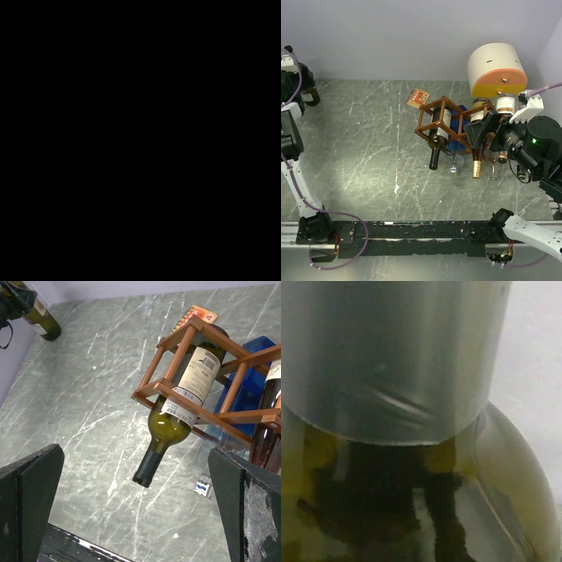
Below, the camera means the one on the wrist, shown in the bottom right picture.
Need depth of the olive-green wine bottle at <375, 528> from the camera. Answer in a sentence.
From where the picture was taken, the olive-green wine bottle at <375, 528> is about 8.0cm away.
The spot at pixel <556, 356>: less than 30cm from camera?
Yes.
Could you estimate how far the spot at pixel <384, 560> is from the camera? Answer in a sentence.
Seen from the camera, the spot at pixel <384, 560> lies at a depth of 7.9cm.
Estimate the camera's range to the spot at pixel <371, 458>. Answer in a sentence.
The spot at pixel <371, 458> has a depth from the camera of 8.0cm.
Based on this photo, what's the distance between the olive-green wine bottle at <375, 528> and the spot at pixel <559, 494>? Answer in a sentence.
From the olive-green wine bottle at <375, 528> to the spot at pixel <559, 494> it is 25.7cm.
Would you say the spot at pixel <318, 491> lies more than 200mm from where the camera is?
No.
